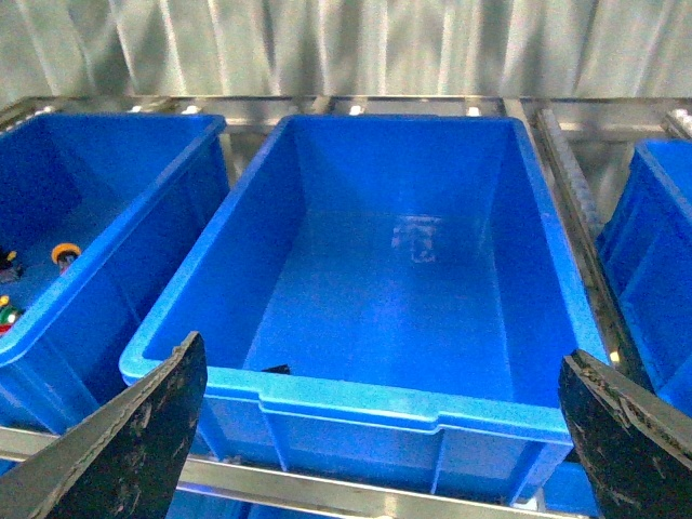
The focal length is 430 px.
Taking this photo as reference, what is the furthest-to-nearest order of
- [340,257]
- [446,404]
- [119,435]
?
[340,257], [446,404], [119,435]

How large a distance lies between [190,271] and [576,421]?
369 mm

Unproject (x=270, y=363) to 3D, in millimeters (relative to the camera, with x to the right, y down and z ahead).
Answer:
(-91, 119, 517)

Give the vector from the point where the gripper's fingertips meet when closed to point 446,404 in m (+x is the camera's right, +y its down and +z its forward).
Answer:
(0.058, 0.070, 0.182)

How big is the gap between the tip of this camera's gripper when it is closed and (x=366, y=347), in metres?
0.442

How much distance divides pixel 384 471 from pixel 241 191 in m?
0.342

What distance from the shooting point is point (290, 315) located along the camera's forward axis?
58.0cm

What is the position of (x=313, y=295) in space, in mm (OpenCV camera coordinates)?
(-47, 44, 609)

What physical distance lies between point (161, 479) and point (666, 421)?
91 millimetres

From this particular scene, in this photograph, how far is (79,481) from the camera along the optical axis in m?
0.061

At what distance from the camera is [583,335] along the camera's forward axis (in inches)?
12.68

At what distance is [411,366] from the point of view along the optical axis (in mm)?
511

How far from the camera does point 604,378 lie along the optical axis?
82mm

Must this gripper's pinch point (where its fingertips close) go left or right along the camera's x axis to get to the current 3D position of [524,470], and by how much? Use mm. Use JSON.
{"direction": "right", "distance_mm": 128}

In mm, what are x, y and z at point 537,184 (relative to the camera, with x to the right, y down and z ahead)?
(229, -96, 512)

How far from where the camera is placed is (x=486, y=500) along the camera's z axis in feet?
1.258

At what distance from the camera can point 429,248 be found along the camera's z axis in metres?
0.685

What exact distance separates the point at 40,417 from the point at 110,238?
0.584 ft

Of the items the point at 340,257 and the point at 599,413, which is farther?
the point at 340,257

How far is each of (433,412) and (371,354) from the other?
0.825 ft

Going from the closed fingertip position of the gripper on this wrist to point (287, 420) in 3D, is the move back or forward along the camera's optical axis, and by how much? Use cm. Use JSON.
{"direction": "forward", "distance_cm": 23.0}

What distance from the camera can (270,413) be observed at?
309mm

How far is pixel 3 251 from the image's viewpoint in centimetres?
68.4

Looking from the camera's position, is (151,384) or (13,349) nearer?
(151,384)

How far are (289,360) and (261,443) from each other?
14.8 cm

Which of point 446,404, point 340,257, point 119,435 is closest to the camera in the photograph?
point 119,435

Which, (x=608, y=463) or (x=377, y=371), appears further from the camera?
(x=377, y=371)
